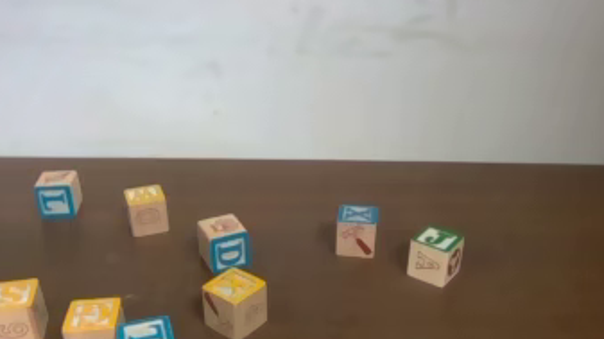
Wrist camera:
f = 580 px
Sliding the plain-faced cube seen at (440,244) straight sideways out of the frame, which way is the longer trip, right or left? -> Left
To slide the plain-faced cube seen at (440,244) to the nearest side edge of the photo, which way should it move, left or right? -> Right
